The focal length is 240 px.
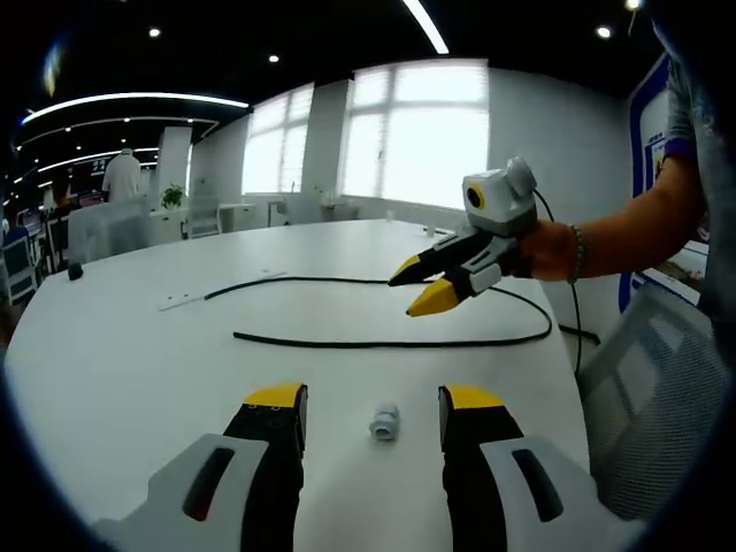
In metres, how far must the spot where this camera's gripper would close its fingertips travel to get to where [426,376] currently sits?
0.15

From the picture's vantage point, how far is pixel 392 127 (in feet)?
8.43

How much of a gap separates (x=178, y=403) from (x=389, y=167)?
296.9 centimetres

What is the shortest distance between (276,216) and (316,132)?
1443mm

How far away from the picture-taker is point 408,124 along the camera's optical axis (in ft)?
8.03

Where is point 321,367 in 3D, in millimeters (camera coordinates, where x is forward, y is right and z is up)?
(250, -54, -98)

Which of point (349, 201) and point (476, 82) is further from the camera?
point (349, 201)

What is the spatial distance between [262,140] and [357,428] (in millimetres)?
5136

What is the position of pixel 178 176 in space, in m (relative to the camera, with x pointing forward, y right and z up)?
(3.950, -4.423, 2.334)

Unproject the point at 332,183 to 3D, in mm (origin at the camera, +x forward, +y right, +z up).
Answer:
(3158, -520, 1300)

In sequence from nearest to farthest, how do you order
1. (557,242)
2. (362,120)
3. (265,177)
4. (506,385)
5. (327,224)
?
(557,242)
(506,385)
(327,224)
(362,120)
(265,177)

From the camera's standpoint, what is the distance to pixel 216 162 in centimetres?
465.5

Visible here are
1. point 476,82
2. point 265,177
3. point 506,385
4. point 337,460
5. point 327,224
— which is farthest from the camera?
point 265,177

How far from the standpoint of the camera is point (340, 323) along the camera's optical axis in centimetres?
34.6

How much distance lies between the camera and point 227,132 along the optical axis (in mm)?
4350

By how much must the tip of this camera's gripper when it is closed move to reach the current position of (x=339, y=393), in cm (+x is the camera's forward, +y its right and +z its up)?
(10.0, -3.3, -5.4)

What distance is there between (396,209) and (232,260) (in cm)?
239.2

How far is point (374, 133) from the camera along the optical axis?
2723 mm

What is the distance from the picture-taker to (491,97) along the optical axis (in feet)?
5.93

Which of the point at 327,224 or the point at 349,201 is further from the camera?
the point at 349,201

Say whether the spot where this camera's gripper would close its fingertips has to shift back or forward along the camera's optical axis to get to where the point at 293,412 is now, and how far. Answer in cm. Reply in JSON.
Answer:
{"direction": "back", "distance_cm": 3.6}

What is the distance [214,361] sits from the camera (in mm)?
223

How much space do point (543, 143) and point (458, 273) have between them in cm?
250.0

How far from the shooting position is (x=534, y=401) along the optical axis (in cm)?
19.9

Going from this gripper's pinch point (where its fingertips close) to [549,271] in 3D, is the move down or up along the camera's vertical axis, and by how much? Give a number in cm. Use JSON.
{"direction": "up", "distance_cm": 6.5}

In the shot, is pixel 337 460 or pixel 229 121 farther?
pixel 229 121

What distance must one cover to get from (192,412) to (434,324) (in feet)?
1.12
